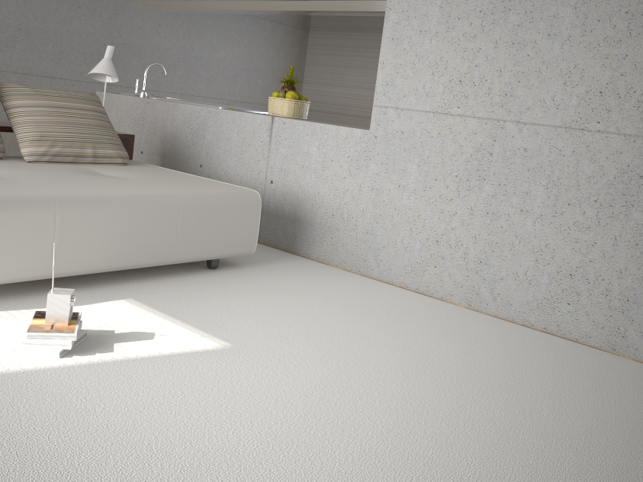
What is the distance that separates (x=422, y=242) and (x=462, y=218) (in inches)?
13.3

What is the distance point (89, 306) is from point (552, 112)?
2732 millimetres

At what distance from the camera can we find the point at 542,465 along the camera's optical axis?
7.79 ft

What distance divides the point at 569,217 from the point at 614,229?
0.25 m

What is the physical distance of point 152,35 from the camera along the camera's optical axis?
8.13m

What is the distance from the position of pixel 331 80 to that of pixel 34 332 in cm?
789

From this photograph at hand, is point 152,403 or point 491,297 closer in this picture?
point 152,403

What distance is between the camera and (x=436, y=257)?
4.39m

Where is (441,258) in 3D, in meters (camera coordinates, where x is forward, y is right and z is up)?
(4.37, 0.77, -0.11)

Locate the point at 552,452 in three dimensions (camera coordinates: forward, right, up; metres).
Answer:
(2.48, 0.83, -0.75)

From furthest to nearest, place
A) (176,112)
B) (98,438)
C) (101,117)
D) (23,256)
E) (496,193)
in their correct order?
(176,112)
(101,117)
(496,193)
(23,256)
(98,438)

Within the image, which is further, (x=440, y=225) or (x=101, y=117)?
(x=101, y=117)

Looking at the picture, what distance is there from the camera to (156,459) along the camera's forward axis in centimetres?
211

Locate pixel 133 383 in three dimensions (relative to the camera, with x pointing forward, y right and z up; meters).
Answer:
(2.61, -0.70, -0.53)

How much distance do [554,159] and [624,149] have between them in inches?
15.3

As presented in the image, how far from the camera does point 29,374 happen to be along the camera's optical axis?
2.58m

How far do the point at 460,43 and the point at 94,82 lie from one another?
5.01m

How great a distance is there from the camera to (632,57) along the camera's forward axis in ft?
11.5

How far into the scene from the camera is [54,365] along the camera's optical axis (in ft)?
8.78

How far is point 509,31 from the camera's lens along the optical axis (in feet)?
12.9

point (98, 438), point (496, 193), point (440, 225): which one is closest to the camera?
point (98, 438)

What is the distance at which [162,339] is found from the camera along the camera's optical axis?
3.10 m

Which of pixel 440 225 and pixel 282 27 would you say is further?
pixel 282 27
